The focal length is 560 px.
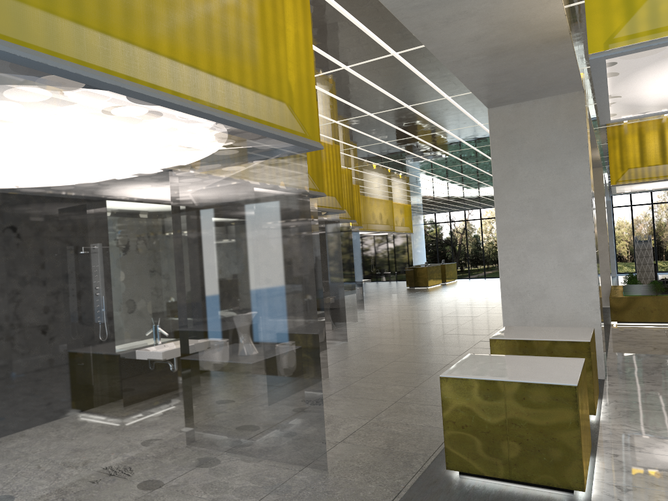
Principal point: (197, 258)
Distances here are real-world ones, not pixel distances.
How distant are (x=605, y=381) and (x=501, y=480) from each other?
19.1 feet

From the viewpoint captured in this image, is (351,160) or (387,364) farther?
(351,160)

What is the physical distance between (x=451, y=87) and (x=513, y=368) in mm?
7212

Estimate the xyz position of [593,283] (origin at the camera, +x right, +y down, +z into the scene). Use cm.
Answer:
(731, 45, 1032)

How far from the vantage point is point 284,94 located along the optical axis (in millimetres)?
6077

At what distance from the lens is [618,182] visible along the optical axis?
16336mm

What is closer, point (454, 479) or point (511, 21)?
point (454, 479)

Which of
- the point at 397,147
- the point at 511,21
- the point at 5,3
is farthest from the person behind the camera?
the point at 397,147

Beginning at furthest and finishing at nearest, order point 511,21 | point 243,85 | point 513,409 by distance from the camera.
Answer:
point 511,21
point 513,409
point 243,85

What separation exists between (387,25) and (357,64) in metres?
1.64

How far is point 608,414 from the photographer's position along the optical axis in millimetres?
8163

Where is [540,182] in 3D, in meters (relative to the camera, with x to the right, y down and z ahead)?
(6.62, -1.48, 10.78)

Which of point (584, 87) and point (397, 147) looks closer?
point (584, 87)

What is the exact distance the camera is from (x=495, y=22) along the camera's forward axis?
275 inches

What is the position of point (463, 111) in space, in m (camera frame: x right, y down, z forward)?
(6.51, -3.61, 13.67)

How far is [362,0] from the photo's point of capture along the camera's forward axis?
7.34 metres

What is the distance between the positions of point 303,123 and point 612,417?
20.7 feet

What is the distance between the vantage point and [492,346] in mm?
8595

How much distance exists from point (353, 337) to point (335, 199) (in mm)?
4430

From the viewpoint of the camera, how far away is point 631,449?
6.75 metres

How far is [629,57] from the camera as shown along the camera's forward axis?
4.91 metres

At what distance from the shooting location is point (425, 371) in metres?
11.9

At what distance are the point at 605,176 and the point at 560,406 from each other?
1037 inches
